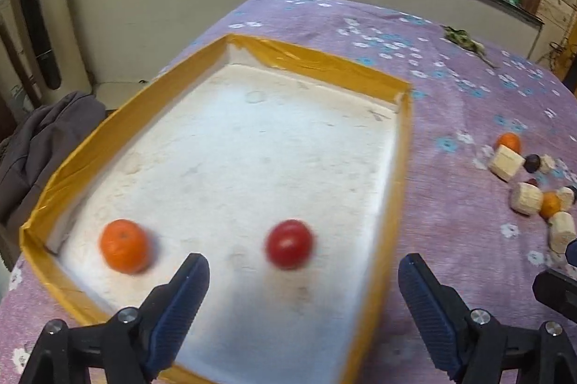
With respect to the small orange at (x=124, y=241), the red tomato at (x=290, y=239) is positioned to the right in the frame.
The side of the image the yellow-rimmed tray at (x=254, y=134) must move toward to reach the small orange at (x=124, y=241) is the left.
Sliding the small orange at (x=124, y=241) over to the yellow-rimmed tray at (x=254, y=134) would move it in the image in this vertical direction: up.
